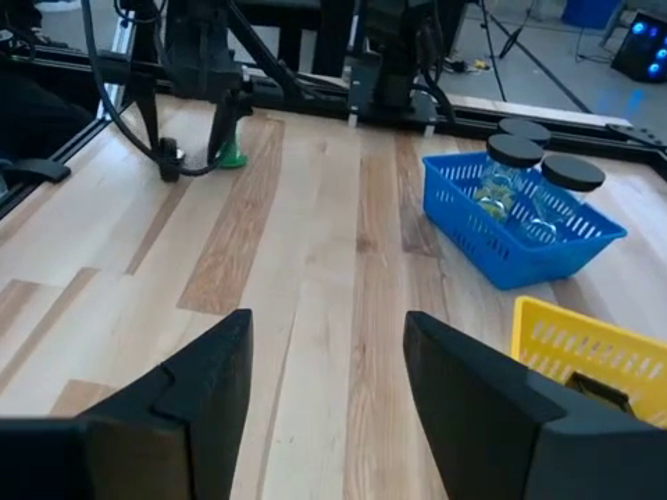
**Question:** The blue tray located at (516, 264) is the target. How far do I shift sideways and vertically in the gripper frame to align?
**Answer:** right: 17.4 centimetres; down: 8.0 centimetres

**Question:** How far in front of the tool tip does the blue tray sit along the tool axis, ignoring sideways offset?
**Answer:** ~24.1 centimetres

